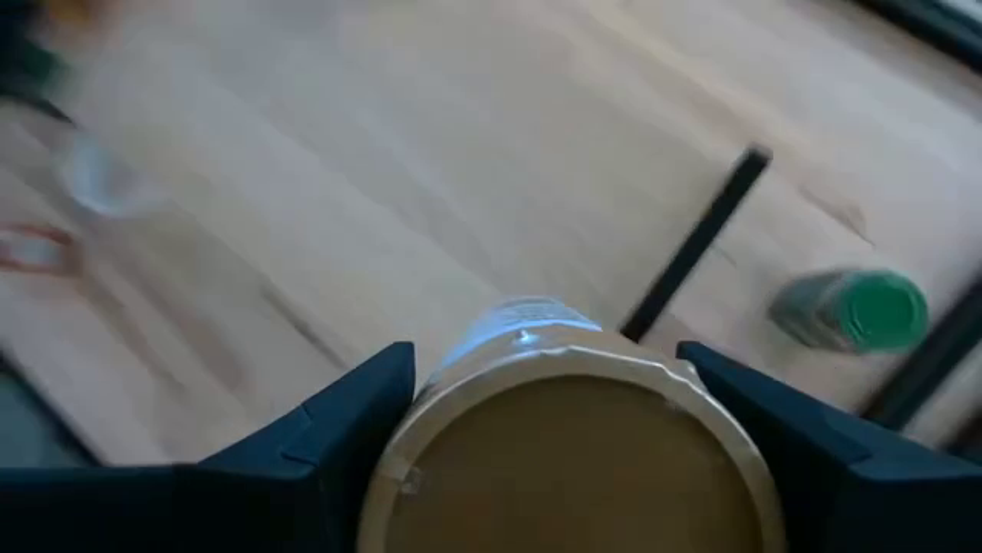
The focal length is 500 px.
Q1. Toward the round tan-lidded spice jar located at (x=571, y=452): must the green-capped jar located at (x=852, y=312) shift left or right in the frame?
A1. Left.

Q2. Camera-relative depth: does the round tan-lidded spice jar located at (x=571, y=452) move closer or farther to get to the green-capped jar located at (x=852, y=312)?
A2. Farther.

